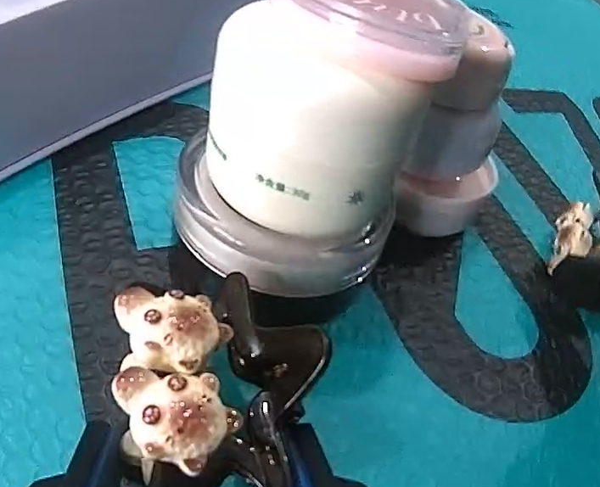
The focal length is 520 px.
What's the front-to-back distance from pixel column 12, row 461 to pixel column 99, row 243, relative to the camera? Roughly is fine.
51 millimeters
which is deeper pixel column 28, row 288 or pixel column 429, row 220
pixel column 429, row 220
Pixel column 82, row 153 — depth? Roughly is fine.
182 millimeters
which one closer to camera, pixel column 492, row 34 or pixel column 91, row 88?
pixel column 492, row 34
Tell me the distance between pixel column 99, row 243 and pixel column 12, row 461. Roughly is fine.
74 millimeters
